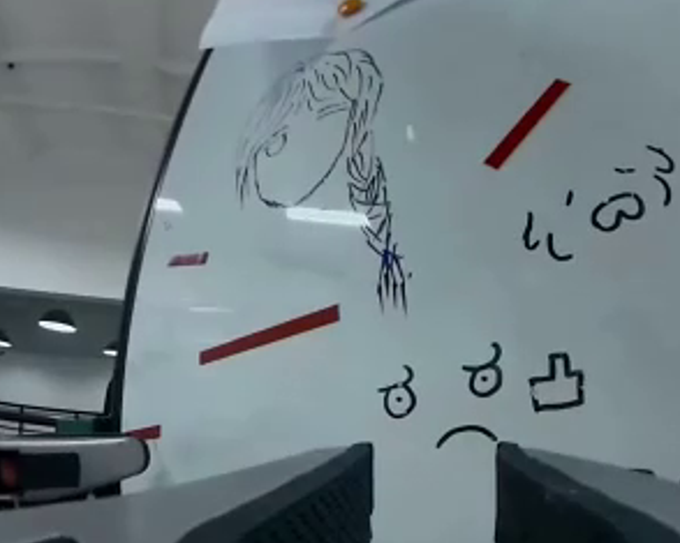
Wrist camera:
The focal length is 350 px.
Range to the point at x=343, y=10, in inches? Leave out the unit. 13.1
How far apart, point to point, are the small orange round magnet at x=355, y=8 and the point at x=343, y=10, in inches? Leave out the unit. 0.6
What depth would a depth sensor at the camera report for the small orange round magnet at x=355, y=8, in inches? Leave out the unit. 12.8
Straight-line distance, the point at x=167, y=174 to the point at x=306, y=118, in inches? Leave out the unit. 8.4
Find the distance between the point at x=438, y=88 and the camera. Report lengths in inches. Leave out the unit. 8.9
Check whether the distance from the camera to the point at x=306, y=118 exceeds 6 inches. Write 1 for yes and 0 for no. 1
